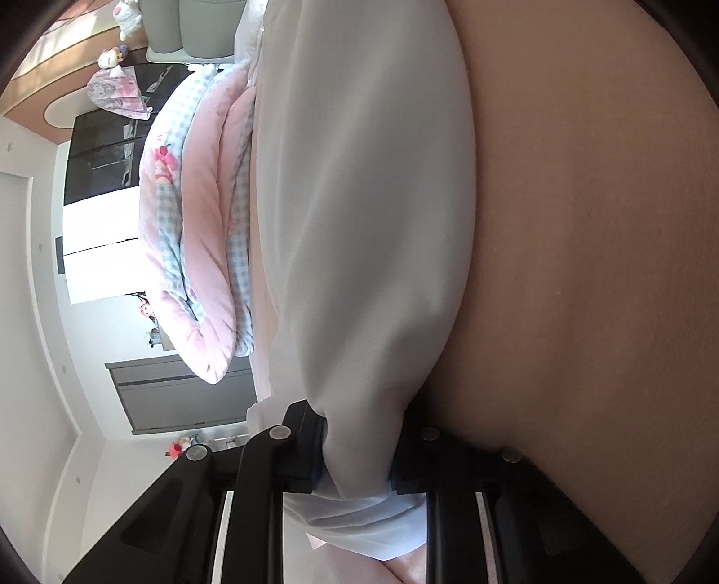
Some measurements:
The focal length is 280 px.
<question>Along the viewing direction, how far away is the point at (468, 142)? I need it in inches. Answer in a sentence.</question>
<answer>The point at (468, 142) appears at a camera distance of 2.0 inches.</answer>
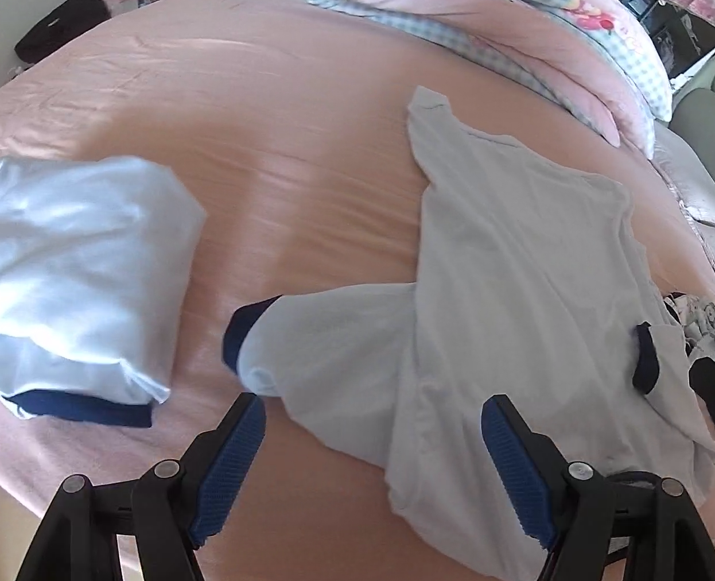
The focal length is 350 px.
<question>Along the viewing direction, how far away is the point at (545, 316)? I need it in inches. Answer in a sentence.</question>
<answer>The point at (545, 316) appears at a camera distance of 8.3 inches.</answer>
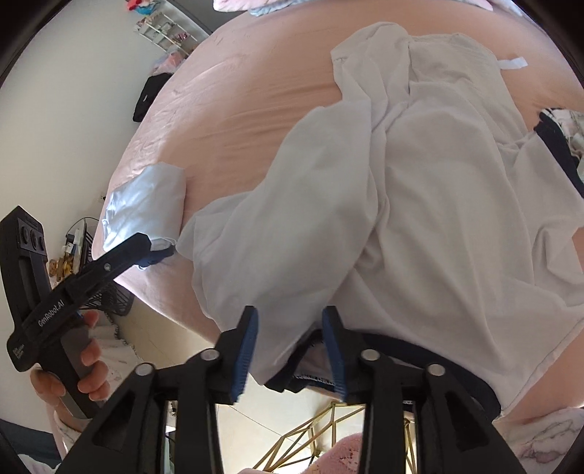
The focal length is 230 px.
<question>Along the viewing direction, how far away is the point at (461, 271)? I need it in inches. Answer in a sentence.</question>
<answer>The point at (461, 271) appears at a camera distance of 3.9 inches.</answer>
